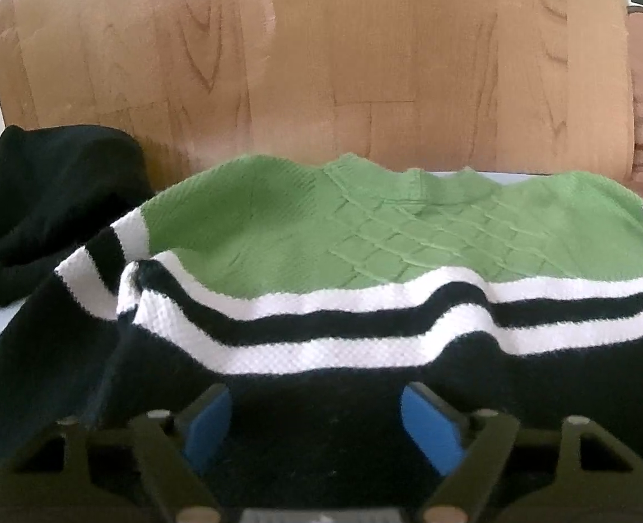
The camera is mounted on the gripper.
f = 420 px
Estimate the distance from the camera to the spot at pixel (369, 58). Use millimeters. 417 mm
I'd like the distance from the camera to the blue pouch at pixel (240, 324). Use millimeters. not in this picture
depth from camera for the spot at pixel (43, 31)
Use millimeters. 383 mm
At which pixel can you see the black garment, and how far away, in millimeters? (48, 203), 301 mm
